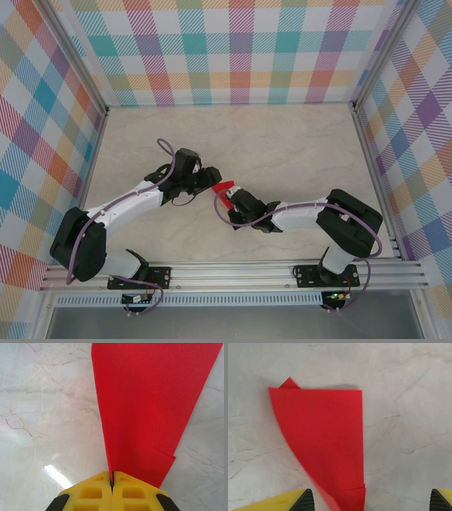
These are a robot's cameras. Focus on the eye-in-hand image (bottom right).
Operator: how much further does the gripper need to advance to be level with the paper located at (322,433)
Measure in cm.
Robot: 10.5
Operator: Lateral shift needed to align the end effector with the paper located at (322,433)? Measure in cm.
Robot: 4.4 to the left
